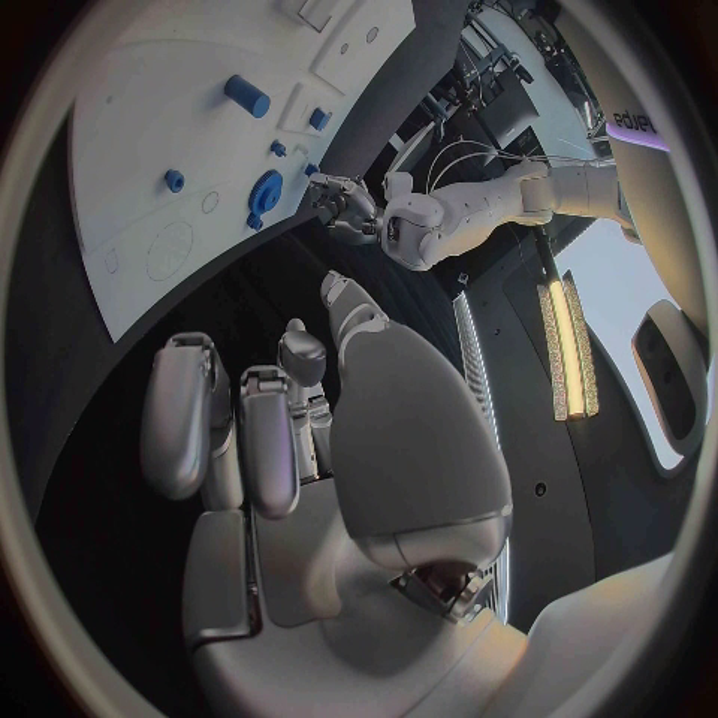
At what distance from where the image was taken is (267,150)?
18.6cm

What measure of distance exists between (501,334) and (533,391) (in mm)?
734

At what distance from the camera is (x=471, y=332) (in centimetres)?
224.8

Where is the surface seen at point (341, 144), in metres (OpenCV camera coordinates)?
(-0.024, -0.358, 0.333)

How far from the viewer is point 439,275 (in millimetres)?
2892

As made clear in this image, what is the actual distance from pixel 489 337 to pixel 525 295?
0.584 meters

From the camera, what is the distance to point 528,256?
6.301ft

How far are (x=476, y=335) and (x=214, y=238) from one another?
100.24 inches

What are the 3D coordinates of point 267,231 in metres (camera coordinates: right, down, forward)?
(-0.172, -0.204, 0.353)

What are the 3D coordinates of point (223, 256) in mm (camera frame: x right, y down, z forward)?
(-211, -133, 275)

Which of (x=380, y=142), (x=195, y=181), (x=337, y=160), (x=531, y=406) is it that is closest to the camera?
(x=195, y=181)

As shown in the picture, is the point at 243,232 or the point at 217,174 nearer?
the point at 217,174

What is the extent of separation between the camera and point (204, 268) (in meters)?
0.244

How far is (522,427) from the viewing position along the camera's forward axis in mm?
1147

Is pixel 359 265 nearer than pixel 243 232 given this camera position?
No

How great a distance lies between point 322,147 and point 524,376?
6.127 ft

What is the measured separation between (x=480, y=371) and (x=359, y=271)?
148.7 cm

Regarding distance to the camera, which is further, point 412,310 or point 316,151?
point 412,310

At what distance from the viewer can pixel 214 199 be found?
171 millimetres

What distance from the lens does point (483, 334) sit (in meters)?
2.037

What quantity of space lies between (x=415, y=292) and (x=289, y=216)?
160.6 cm

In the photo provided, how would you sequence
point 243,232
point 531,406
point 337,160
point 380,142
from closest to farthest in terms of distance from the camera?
1. point 243,232
2. point 337,160
3. point 380,142
4. point 531,406

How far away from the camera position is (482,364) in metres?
1.830
